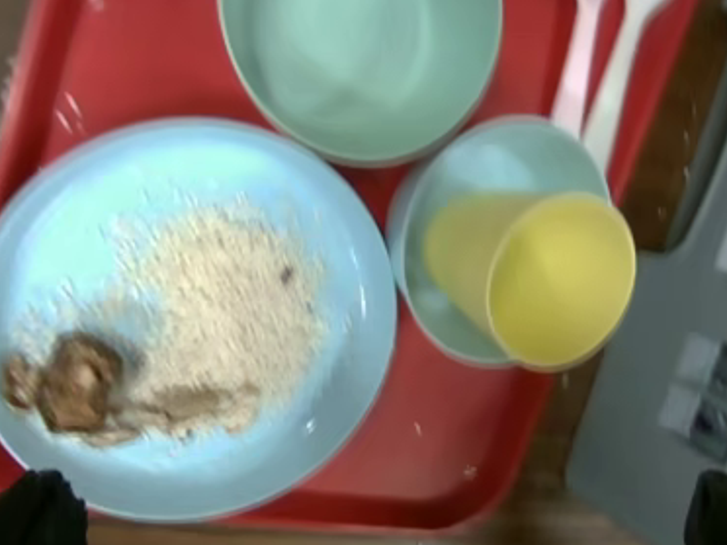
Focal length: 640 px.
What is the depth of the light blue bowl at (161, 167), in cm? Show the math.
Real size ≈ 18.5 cm
Edges: (7, 209), (355, 426)
Size in pixels = √((355 - 7)² + (426 - 209)²) = 410 px
Distance = focal length × real size / size in pixels = 640 × 18.5 / 410 = 28.9 cm
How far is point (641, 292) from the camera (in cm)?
39.5
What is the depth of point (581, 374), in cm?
40.4
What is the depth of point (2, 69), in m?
0.25
